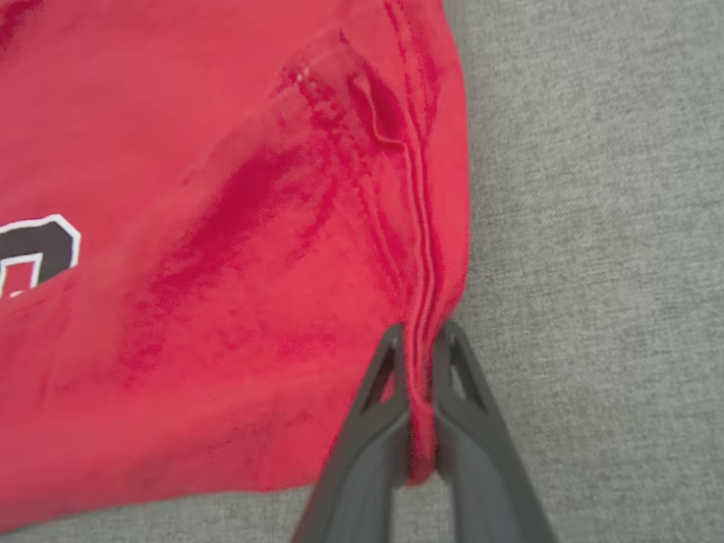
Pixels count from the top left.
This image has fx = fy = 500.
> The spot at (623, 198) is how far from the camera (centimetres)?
12.5 cm.
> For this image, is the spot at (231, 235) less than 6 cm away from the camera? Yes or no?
No.
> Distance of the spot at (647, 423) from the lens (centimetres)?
10.7 cm.
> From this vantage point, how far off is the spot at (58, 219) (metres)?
0.186 m.
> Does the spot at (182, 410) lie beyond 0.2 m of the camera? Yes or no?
No.
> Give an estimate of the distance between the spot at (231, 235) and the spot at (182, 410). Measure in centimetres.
5.1 cm.
